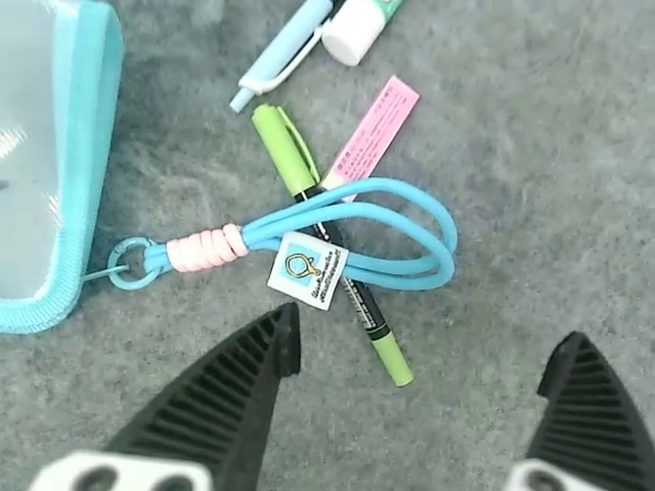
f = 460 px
The point at (184,475) is how far from the camera? Reply in plain English.
Answer: Roughly 73 mm.
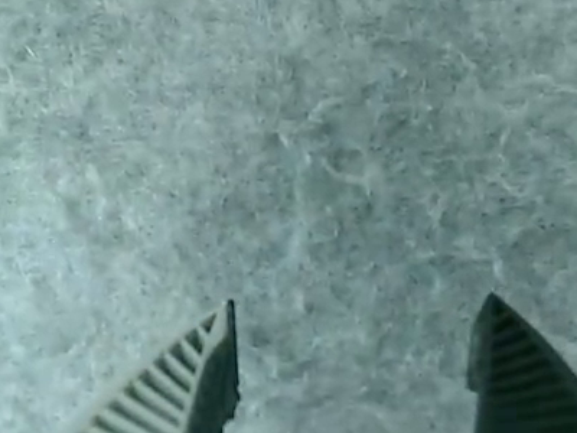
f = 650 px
The point at (473,248) is how far from the camera? Reply in plain English.
Answer: Roughly 169 mm.
